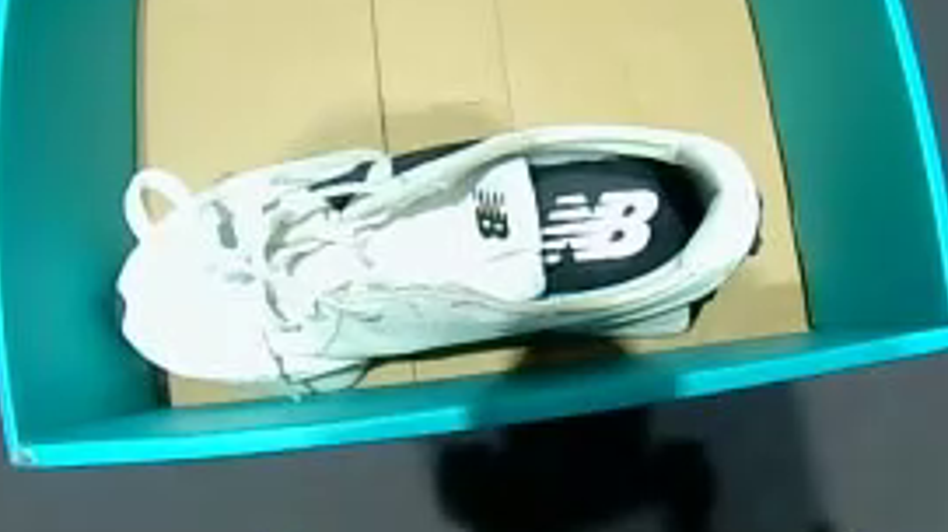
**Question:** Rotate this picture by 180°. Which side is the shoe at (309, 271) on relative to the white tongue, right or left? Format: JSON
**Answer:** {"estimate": "right"}

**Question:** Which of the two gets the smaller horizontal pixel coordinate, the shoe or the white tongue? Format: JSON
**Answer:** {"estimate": "the shoe"}

